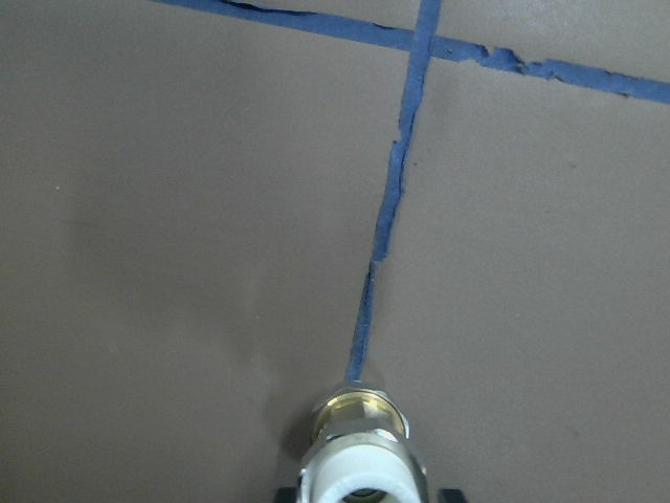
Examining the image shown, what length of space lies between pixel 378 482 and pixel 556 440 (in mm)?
133

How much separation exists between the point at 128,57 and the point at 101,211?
0.07m

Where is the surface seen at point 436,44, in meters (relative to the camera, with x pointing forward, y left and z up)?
(0.228, -0.047, 0.098)

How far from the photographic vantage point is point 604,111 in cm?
22.9

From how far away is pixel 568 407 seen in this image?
0.23 m

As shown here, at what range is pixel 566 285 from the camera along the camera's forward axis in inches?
9.05

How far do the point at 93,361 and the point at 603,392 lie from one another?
0.794 feet

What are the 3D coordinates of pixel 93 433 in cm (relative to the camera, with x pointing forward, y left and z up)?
(23.1, 11.5, -8.5)

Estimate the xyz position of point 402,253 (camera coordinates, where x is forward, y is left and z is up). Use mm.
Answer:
(230, -32, 1)

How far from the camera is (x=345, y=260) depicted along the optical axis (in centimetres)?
23.0

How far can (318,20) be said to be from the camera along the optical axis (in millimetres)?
228

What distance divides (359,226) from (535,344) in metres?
0.10

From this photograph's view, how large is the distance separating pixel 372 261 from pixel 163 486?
5.73 inches

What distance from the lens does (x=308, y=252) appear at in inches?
9.04

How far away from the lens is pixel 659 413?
0.756 feet

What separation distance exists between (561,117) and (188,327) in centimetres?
20.1

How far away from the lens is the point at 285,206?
229mm

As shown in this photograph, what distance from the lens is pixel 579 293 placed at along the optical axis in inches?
9.05
